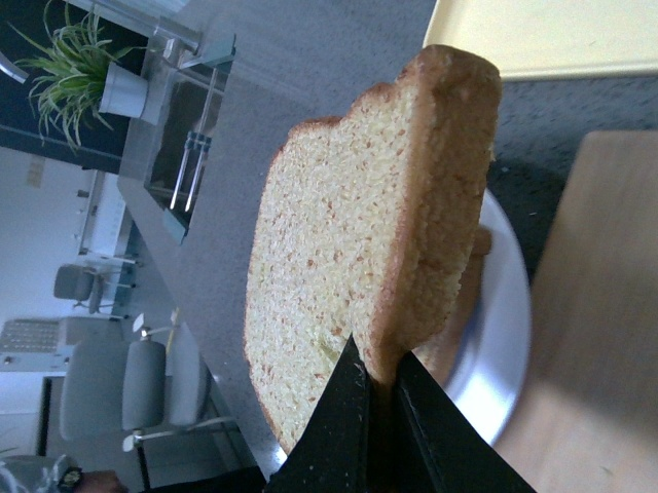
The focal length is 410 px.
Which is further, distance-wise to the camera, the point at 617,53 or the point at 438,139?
the point at 617,53

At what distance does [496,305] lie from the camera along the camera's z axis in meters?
0.190

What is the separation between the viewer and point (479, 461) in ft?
0.204

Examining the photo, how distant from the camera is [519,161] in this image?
0.707ft

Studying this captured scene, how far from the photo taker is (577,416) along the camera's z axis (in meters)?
0.165

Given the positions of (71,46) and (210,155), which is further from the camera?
(71,46)

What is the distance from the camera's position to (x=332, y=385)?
0.258 ft

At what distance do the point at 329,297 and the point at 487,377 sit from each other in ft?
0.366

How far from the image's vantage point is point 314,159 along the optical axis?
5.67 inches

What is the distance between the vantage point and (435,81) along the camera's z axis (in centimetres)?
7.8

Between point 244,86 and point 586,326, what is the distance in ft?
1.918

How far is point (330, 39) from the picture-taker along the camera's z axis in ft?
1.374

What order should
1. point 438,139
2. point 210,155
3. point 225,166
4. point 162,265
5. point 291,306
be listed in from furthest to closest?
1. point 162,265
2. point 210,155
3. point 225,166
4. point 291,306
5. point 438,139

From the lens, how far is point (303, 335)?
128 mm

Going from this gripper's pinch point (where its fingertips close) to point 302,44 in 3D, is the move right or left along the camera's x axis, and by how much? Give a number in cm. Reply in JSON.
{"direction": "left", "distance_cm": 3.9}

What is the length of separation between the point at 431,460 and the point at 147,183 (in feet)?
3.845

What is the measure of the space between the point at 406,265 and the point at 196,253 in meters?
0.623

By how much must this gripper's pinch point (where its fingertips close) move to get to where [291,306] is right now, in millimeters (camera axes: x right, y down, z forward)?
(-21, -3, 41)

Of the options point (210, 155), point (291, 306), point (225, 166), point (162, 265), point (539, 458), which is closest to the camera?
point (291, 306)

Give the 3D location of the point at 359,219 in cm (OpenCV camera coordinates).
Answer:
(0.7, -0.8, 10.0)

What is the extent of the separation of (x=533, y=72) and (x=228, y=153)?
0.483 m

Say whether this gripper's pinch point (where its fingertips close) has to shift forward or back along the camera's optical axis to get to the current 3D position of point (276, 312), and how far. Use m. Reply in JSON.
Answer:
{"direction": "forward", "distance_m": 0.055}

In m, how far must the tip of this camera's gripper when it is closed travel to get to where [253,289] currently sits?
0.097

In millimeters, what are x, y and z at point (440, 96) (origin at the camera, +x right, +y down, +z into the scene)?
(21, -30, 78)

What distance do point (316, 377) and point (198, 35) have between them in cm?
99.2

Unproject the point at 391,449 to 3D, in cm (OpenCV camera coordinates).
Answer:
(1.2, 3.9, 8.0)

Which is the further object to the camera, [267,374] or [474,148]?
[267,374]
